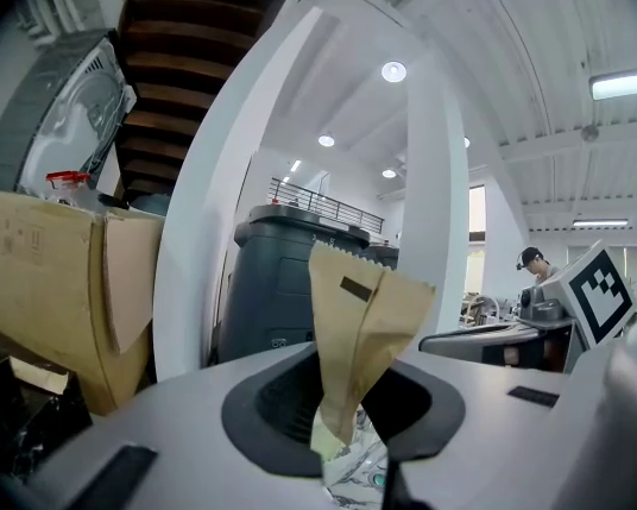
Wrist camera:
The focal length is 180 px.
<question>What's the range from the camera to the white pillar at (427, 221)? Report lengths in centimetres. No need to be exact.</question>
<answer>65</answer>
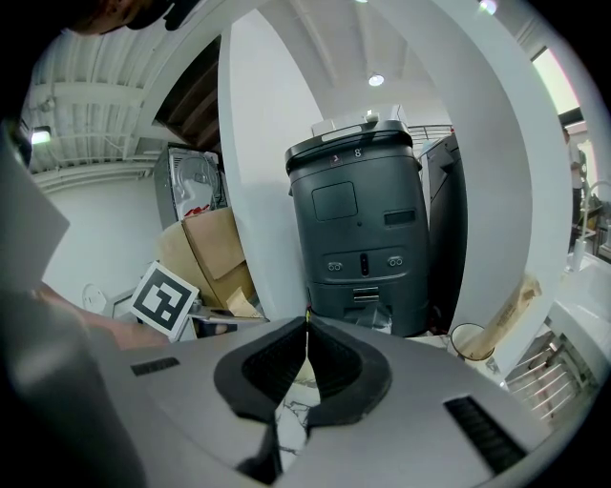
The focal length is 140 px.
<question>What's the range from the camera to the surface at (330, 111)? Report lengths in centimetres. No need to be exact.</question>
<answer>383</answer>
